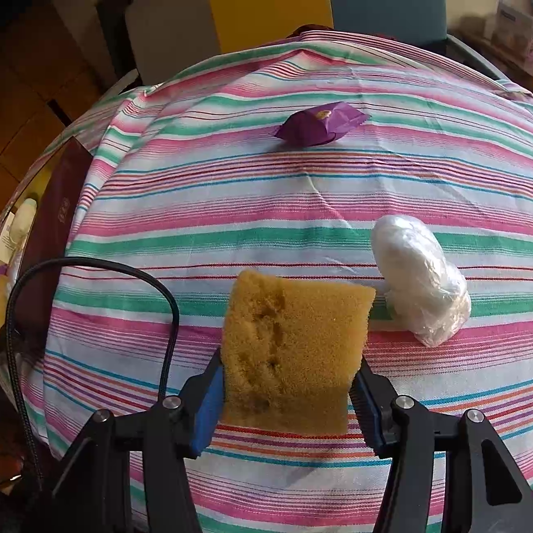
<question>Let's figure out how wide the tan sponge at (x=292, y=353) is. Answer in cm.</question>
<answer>5.6</answer>
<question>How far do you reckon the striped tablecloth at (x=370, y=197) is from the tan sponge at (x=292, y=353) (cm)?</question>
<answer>11.8</answer>
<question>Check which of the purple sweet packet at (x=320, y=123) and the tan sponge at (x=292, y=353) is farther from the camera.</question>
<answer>purple sweet packet</answer>
